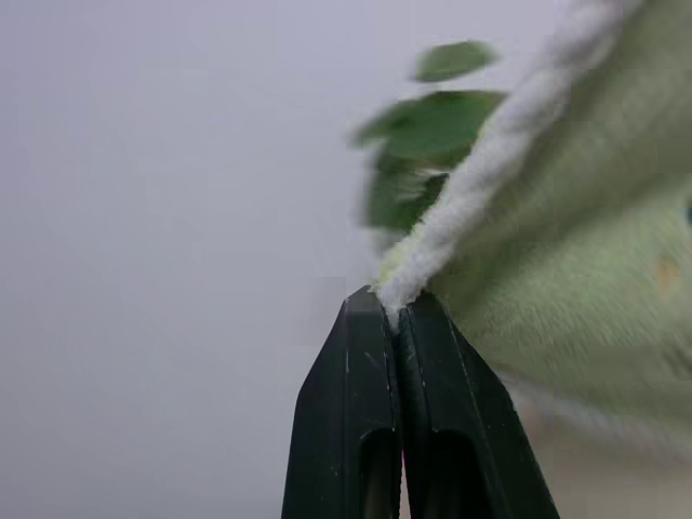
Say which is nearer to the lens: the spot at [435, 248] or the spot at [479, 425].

The spot at [479, 425].

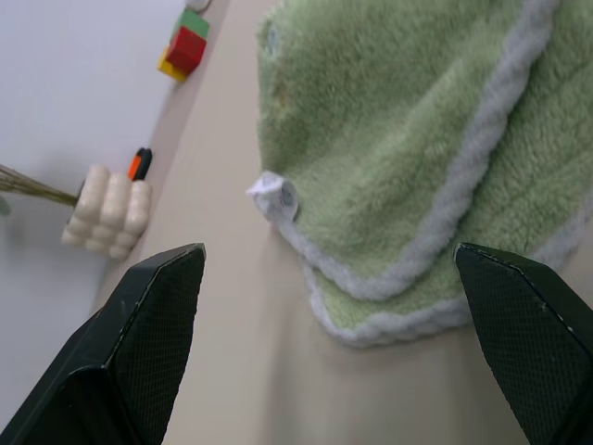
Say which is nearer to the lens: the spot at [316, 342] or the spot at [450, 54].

The spot at [450, 54].

